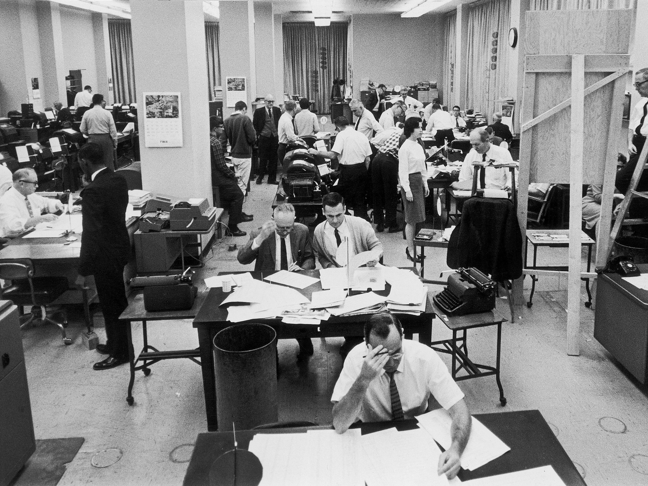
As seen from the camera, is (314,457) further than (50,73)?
No

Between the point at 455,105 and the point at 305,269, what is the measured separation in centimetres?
1453

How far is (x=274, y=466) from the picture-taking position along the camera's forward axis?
7.69 ft

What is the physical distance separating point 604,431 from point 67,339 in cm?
412

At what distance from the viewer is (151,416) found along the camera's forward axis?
13.8 ft

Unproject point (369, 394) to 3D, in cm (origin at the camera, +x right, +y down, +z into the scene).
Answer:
(21, 69, 292)

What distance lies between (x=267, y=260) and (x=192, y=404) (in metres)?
1.16

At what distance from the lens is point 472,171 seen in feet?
23.5

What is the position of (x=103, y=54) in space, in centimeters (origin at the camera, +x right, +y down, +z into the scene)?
(-746, -637, 2177)

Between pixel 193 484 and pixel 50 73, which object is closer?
pixel 193 484

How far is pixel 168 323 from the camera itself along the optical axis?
5.62 meters

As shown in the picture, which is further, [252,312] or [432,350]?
[252,312]

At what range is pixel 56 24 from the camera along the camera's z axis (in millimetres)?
17112

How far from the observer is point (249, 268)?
23.7ft

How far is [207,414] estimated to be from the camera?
3.95 metres

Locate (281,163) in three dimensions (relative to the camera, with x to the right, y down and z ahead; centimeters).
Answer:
(-81, -150, 1221)

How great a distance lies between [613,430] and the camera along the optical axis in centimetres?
395

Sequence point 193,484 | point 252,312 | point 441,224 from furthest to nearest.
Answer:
point 441,224
point 252,312
point 193,484

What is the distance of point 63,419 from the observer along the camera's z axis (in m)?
4.18

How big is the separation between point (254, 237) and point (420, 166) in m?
2.72

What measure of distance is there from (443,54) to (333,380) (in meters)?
18.1

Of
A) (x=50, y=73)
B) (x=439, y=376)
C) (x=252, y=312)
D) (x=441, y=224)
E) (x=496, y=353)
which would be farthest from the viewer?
(x=50, y=73)

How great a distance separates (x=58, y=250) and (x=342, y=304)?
296 centimetres
